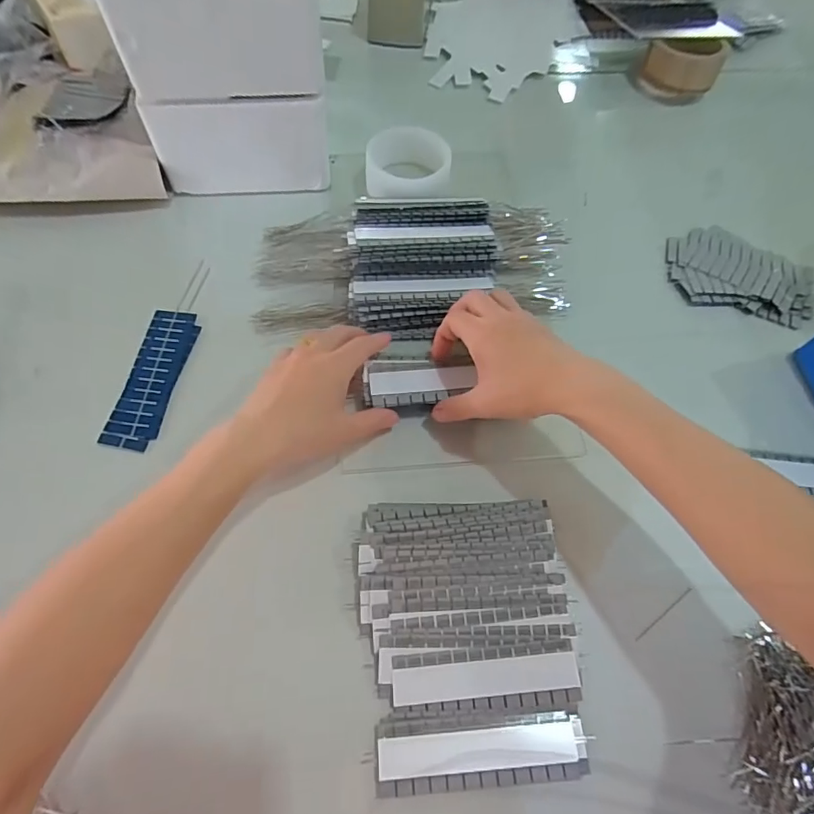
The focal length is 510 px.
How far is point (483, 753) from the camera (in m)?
0.33
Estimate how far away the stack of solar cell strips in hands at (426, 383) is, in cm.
42.8
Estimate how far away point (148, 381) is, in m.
0.44
